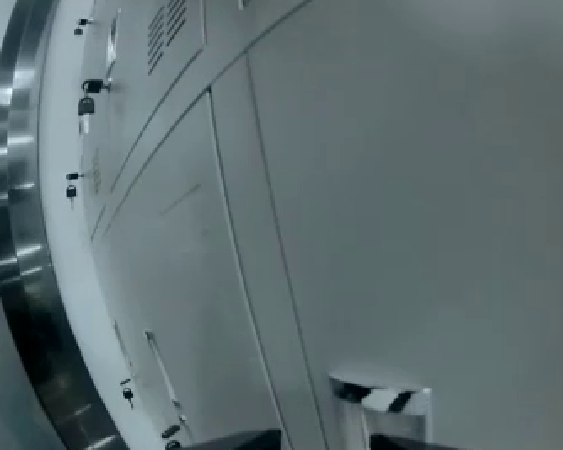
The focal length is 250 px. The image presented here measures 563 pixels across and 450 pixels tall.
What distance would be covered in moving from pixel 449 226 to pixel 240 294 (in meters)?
0.103

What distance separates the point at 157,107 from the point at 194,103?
0.201ft

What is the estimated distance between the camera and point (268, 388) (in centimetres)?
12.2

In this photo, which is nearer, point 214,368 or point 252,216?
point 252,216

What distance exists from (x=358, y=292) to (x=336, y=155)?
0.151 ft

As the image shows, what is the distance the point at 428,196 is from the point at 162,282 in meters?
0.210

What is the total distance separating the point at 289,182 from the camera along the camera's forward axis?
0.100 meters

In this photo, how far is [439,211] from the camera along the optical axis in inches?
2.43

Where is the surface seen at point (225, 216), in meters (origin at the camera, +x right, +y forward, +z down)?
(-0.028, 0.131, -0.005)

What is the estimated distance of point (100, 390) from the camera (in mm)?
462

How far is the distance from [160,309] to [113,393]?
488 mm

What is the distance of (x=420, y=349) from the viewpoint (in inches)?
2.52

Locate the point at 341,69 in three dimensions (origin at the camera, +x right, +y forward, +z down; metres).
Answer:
(0.018, 0.082, -0.052)

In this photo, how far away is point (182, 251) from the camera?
172 millimetres

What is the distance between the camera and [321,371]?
0.308 ft

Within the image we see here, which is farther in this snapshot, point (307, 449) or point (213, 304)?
point (213, 304)

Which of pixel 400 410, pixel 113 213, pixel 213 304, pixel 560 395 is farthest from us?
pixel 113 213

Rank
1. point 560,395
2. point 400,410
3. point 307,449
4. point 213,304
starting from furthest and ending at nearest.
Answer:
point 213,304 → point 307,449 → point 400,410 → point 560,395

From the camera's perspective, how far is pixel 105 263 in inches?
16.21

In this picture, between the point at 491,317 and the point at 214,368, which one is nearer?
the point at 491,317

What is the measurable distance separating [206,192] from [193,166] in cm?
2.2

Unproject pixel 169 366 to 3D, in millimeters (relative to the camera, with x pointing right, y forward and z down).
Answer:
(-131, 247, 147)

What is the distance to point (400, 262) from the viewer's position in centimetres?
7.0
